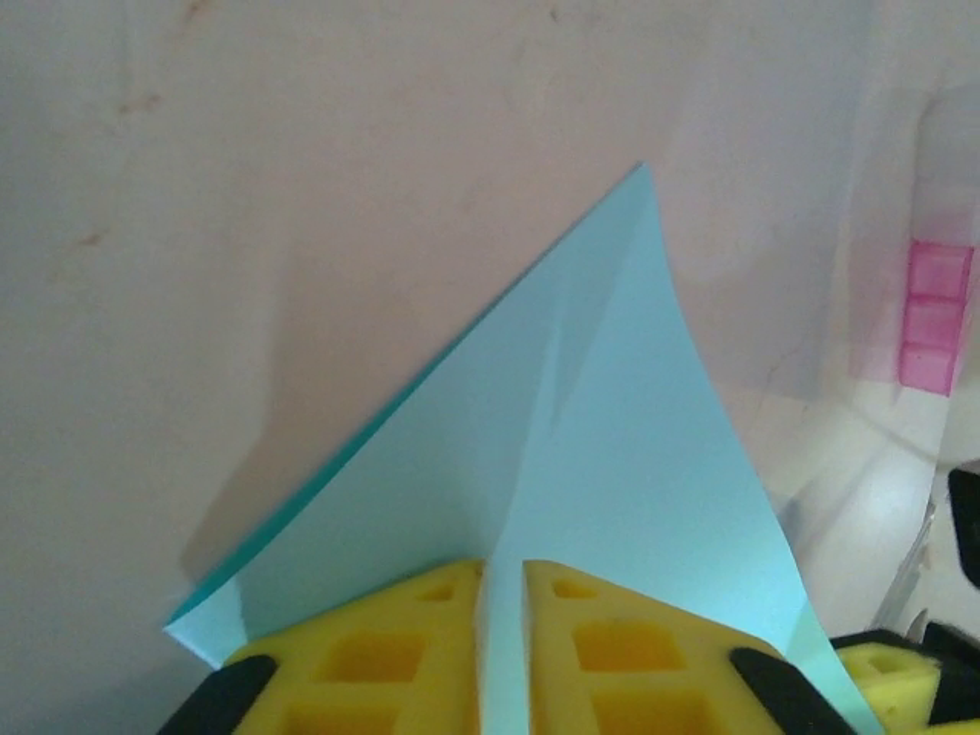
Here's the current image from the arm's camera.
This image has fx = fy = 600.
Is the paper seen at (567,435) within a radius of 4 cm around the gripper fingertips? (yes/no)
yes

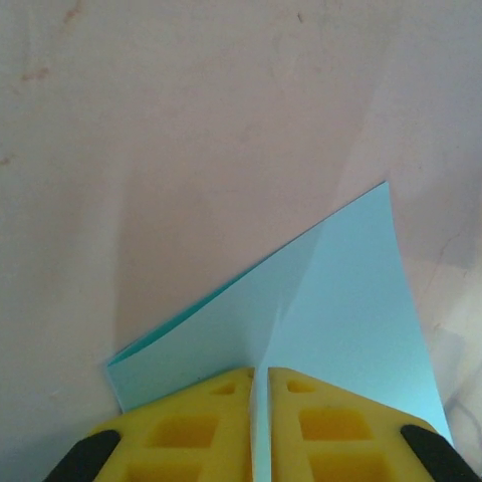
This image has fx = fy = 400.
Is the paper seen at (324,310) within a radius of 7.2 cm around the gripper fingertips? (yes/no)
yes

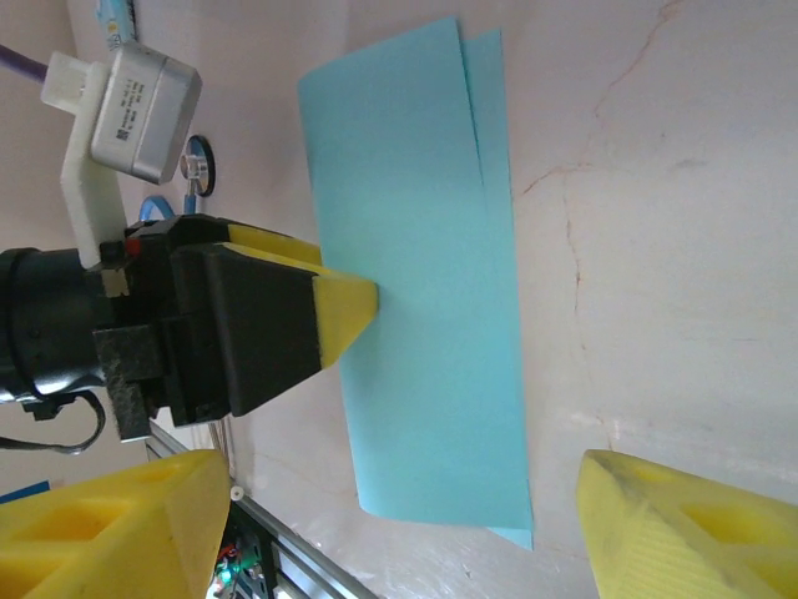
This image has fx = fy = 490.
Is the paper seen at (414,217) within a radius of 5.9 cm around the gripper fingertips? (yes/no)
no

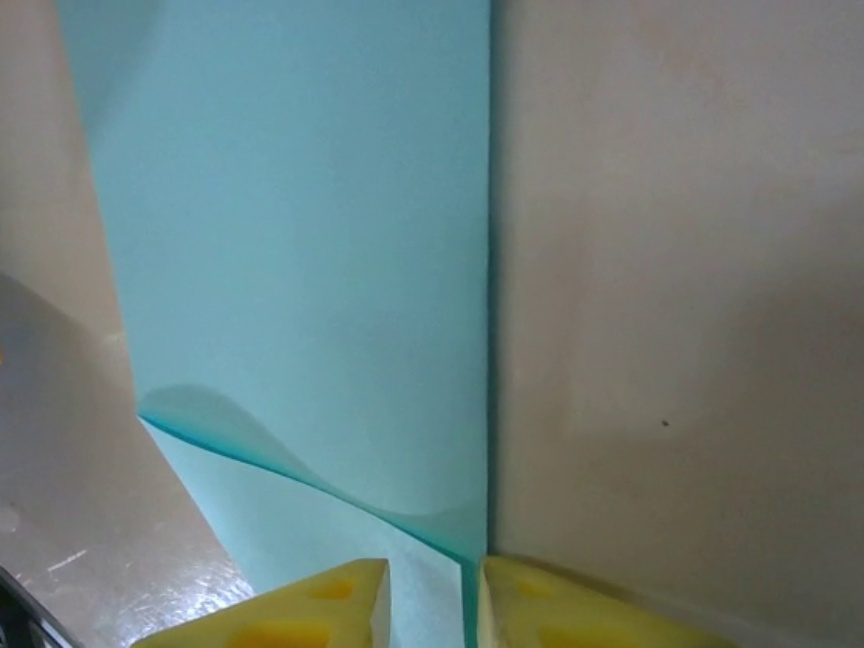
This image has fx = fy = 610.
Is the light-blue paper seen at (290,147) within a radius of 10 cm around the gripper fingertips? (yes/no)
yes

